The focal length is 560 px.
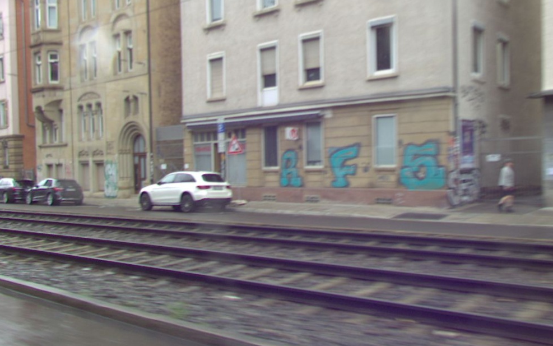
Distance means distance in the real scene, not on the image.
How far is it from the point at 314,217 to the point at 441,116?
573 centimetres

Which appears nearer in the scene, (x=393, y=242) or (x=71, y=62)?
(x=393, y=242)

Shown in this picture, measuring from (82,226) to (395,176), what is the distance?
35.9ft

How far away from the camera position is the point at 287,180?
24161 millimetres

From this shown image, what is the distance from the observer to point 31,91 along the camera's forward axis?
4360cm

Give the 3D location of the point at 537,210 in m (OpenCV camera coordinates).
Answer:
(8.85, 1.22, 18.45)

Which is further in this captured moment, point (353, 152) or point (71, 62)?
point (71, 62)

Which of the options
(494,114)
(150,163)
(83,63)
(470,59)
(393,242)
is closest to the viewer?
(393,242)

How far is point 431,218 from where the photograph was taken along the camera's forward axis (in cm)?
1893

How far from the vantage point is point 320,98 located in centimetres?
2277

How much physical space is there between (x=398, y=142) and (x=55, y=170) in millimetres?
26285

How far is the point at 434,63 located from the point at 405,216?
17.5 ft

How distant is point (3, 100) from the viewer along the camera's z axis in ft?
142

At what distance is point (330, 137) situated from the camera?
22.5m

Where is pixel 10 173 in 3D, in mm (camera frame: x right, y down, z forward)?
(-19800, 0, 43038)

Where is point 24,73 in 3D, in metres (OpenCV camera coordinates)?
(-18.90, -7.32, 43.27)

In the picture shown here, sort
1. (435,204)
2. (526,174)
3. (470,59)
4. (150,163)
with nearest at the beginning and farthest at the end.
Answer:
(435,204) < (470,59) < (526,174) < (150,163)

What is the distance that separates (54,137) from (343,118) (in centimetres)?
2441

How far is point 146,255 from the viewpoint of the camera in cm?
1063

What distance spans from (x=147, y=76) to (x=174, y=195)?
1031 centimetres

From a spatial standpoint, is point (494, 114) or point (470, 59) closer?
point (470, 59)

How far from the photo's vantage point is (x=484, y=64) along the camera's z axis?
21554 millimetres

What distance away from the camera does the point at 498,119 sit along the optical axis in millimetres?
22556
